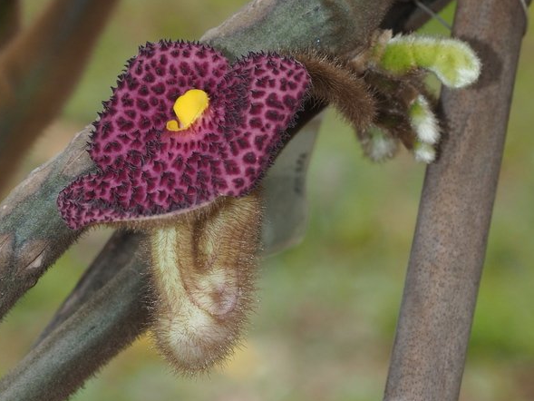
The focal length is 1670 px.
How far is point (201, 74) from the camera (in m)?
0.242
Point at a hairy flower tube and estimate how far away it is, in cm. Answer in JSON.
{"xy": [191, 182], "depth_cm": 23.8}
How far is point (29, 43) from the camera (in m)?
0.378
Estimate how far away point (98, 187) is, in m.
0.238
